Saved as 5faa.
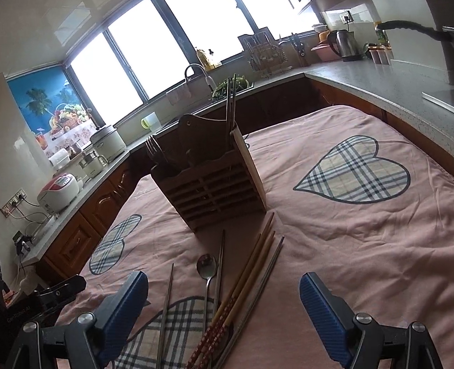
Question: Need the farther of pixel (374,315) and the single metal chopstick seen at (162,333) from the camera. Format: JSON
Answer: {"value": "single metal chopstick seen at (162,333)"}

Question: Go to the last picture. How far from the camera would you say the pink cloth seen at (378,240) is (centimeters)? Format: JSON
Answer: {"value_cm": 19.9}

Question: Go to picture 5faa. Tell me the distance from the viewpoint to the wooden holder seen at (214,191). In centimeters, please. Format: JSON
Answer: {"value_cm": 33.9}

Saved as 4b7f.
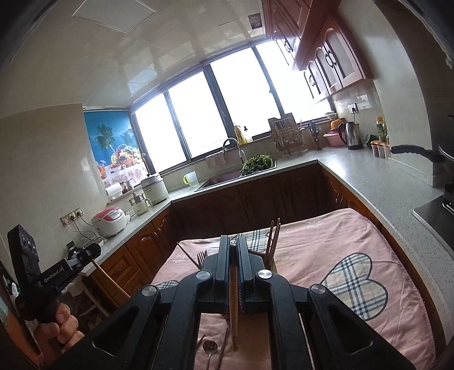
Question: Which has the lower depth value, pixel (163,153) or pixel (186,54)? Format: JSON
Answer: {"value": "pixel (186,54)"}

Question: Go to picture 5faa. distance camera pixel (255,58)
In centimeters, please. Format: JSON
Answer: {"value_cm": 150.0}

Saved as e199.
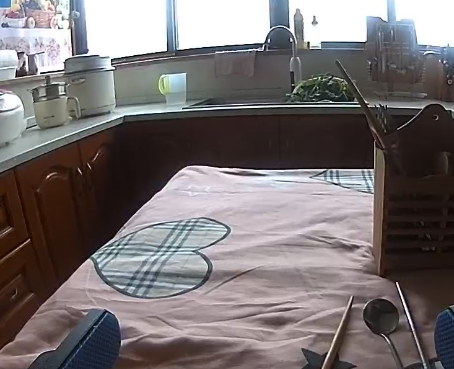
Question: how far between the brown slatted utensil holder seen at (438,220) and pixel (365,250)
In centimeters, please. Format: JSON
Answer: {"value_cm": 10.9}

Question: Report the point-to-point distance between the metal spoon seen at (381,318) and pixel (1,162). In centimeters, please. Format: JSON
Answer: {"value_cm": 105.2}

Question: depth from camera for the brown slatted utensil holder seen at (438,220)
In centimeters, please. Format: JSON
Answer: {"value_cm": 35.8}

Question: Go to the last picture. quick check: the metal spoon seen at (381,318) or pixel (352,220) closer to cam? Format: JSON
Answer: {"value": "metal spoon seen at (381,318)"}

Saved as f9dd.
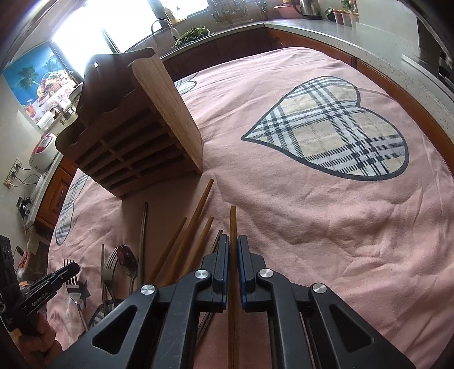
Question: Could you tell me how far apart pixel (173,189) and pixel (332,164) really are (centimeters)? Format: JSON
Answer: {"value_cm": 16.8}

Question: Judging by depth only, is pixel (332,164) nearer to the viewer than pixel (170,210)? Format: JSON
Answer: {"value": true}

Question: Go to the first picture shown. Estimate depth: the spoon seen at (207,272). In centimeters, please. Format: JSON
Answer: {"value_cm": 28.3}

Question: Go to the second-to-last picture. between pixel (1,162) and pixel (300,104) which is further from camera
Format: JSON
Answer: {"value": "pixel (300,104)"}

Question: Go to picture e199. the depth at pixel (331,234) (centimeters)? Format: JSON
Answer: {"value_cm": 48.7}

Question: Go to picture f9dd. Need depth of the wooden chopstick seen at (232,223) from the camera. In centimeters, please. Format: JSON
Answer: {"value_cm": 13.8}

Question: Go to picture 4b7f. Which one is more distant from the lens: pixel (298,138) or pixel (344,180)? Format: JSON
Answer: {"value": "pixel (298,138)"}

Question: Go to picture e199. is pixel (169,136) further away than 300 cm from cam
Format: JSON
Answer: {"value": false}

